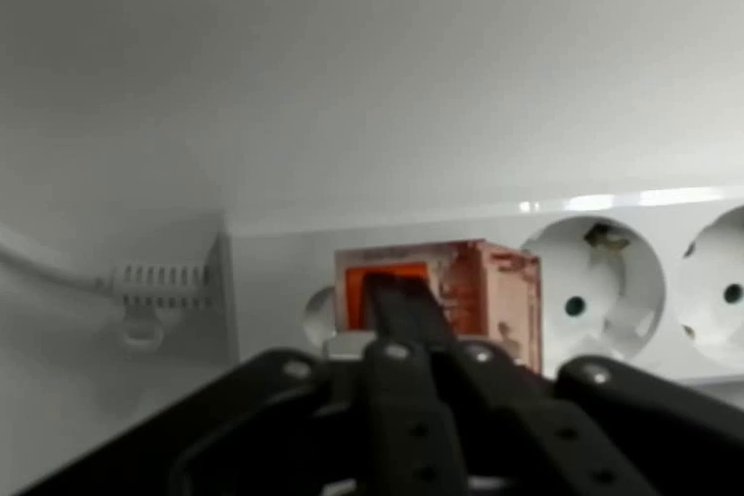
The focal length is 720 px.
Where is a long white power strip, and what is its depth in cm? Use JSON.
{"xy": [736, 290], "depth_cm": 19.3}
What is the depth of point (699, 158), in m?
0.215
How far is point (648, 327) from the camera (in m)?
0.176
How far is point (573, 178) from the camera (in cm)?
21.5
